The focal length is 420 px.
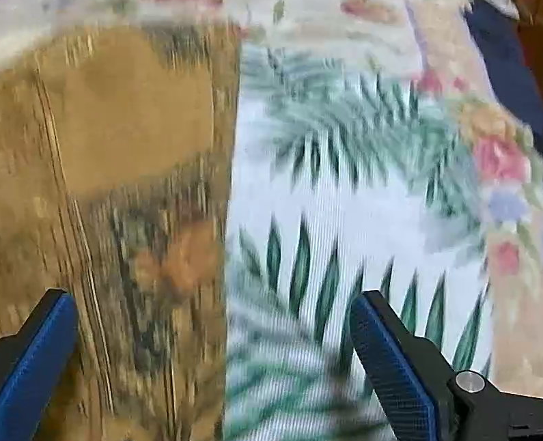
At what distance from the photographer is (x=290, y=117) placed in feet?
0.683

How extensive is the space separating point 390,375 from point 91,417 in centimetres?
9.0

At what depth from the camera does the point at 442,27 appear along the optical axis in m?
0.878

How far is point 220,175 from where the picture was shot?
178 mm

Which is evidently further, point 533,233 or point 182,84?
point 533,233

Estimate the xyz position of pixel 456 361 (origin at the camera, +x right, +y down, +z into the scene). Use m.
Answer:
(0.070, 0.053, 0.143)

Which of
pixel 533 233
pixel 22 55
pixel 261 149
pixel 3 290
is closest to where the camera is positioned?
pixel 3 290

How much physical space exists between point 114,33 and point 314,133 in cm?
14.9

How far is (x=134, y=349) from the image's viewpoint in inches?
5.13

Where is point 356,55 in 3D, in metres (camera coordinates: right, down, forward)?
(0.166, -0.301, 0.740)

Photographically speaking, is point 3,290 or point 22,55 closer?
point 3,290

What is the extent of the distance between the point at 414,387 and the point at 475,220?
12.9 cm

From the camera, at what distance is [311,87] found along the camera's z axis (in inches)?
8.88

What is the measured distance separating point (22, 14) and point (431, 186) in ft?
3.030

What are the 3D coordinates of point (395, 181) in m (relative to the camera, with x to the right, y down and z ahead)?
(0.057, -0.017, 0.191)

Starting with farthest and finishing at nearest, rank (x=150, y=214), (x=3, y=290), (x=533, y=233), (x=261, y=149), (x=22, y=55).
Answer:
(x=533, y=233), (x=22, y=55), (x=261, y=149), (x=150, y=214), (x=3, y=290)

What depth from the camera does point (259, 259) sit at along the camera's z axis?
0.159 m

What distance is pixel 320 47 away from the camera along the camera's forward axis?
0.743 m

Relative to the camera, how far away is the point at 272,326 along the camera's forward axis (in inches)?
5.67

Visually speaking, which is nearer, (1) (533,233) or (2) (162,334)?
(2) (162,334)

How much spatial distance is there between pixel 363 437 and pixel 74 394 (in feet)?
0.307

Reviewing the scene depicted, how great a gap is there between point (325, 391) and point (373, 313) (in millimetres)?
40

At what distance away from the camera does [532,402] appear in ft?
0.243
